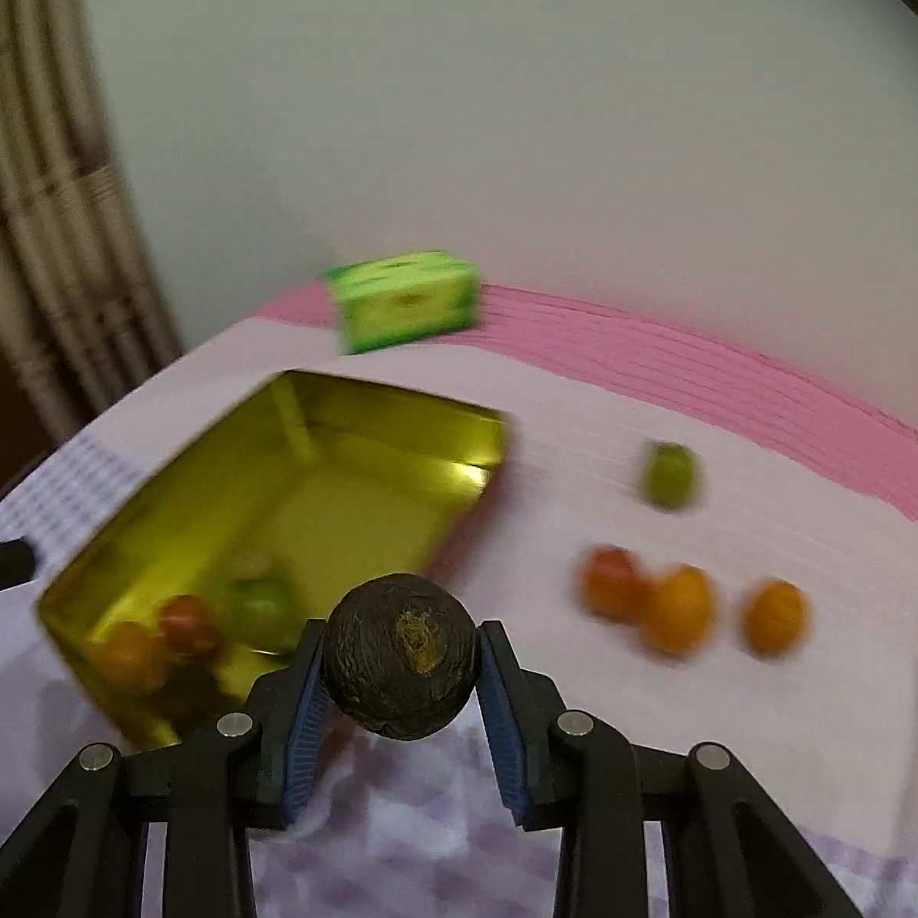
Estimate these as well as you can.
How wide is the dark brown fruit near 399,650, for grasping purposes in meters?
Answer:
0.036
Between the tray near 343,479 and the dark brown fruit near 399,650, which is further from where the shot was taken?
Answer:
tray
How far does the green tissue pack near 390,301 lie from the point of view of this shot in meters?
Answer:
0.386
